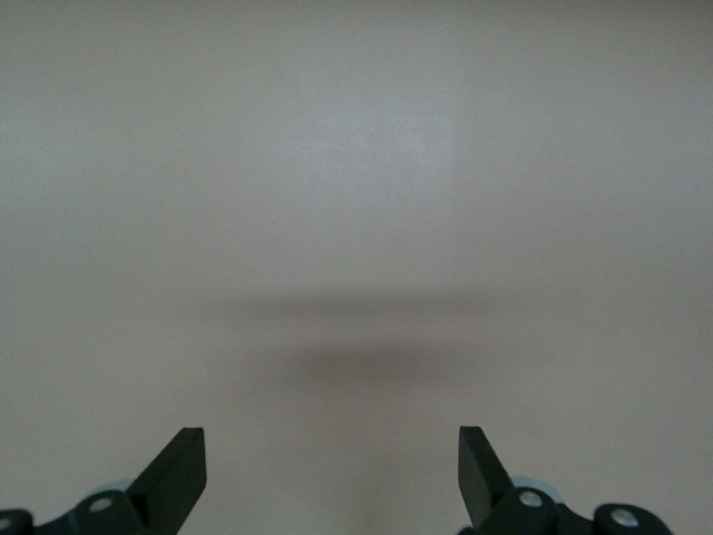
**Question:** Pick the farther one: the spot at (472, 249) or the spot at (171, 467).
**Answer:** the spot at (472, 249)

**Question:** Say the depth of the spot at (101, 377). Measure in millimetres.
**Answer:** approx. 591 mm

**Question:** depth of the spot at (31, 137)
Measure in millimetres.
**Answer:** approx. 545 mm

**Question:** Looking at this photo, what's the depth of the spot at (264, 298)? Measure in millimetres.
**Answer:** approx. 568 mm

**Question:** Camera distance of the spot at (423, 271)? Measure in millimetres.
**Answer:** approx. 557 mm

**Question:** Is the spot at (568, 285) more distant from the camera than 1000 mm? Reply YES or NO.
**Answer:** NO

